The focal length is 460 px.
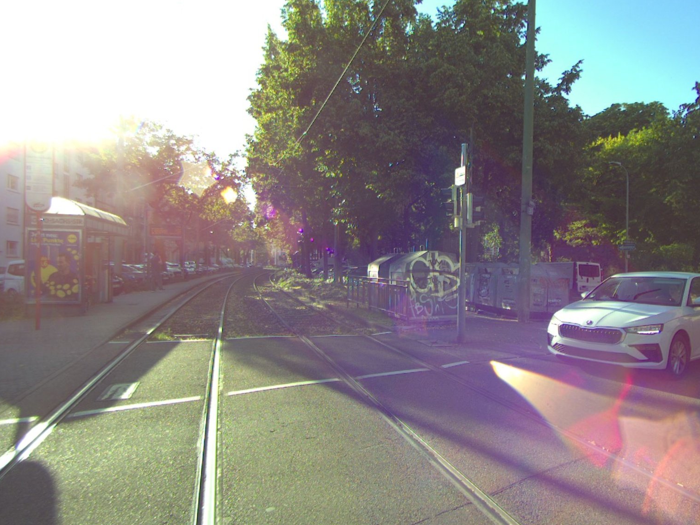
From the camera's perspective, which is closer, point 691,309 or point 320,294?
point 691,309

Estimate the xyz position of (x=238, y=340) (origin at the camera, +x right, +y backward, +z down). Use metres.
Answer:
(-1.98, -8.15, 1.34)

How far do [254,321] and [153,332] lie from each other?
2.79 m

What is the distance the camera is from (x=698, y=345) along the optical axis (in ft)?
21.9

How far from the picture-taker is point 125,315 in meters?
10.8

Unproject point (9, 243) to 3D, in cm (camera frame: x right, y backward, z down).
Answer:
(-3106, -4210, -169)

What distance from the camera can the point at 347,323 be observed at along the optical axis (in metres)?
10.9

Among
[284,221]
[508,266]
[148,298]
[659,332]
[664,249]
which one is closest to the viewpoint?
[659,332]

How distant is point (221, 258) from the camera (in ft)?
236

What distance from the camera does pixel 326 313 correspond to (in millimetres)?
13619

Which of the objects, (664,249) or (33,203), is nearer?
(33,203)

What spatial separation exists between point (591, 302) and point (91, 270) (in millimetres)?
14377

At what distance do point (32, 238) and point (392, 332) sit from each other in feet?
25.0

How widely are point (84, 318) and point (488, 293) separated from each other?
11.1 metres

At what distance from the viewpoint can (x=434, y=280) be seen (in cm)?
1184

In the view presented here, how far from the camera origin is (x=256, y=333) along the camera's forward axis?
8961 millimetres

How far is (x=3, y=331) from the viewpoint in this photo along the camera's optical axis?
8751 mm

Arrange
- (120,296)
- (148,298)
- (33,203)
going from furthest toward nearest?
(120,296) > (148,298) > (33,203)

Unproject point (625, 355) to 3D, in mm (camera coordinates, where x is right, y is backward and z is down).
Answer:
(4185, -6831, 1357)

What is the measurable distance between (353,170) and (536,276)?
10.2 m

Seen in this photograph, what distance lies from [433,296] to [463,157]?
4049 mm

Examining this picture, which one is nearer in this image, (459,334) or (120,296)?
(459,334)

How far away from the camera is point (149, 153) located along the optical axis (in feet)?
105
